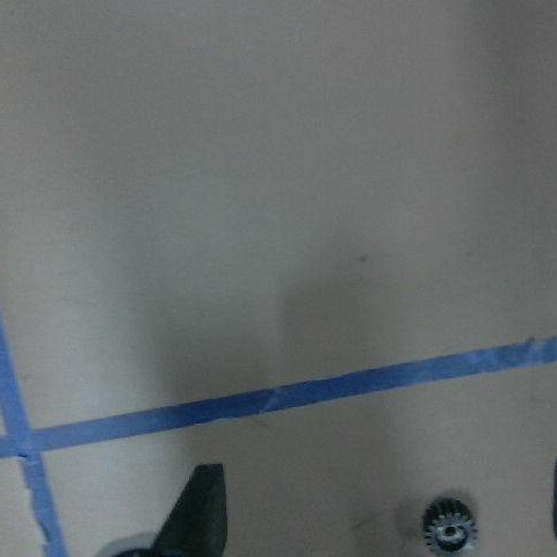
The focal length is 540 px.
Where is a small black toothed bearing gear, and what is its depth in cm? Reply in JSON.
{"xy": [450, 530], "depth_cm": 22.4}
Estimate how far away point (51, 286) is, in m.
0.21
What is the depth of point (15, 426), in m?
0.22
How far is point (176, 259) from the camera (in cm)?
20.7
